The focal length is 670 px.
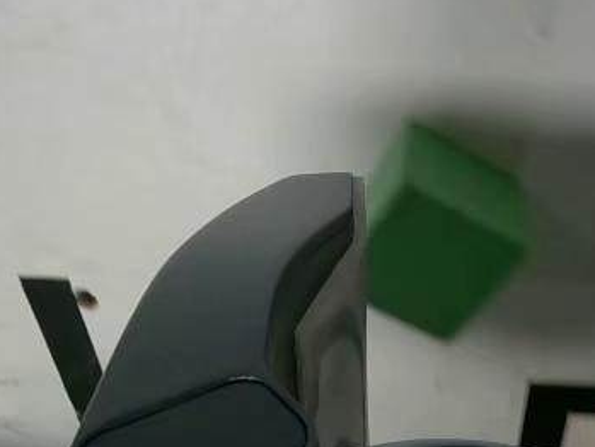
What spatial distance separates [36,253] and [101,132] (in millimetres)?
59

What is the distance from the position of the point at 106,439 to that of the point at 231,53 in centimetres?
13.4

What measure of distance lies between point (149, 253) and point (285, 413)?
0.552 feet

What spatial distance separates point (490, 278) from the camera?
167 mm

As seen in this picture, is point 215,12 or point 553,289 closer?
point 215,12

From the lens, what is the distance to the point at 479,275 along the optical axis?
16.7cm

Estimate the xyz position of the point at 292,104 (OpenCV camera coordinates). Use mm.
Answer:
(-1, -33, 191)

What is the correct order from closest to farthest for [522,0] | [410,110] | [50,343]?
[522,0] < [410,110] < [50,343]

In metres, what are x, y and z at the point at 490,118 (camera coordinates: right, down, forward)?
(0.053, -0.029, 0.181)

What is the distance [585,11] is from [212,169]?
0.369 ft

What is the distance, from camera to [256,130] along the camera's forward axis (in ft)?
0.647

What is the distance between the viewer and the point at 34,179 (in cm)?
22.2

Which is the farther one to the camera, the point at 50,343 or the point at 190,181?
the point at 50,343

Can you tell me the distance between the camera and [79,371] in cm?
27.1

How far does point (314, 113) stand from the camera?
19.1 centimetres

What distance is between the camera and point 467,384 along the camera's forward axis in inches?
9.37

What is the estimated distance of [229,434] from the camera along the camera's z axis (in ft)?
0.223

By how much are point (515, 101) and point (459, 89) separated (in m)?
0.015

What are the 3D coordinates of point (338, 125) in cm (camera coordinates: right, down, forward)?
(1.2, -2.8, 19.1)

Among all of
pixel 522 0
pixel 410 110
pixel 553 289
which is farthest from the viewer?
pixel 553 289

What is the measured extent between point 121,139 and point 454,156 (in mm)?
100

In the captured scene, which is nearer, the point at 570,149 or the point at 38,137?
the point at 570,149

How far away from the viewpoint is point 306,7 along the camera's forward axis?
175mm
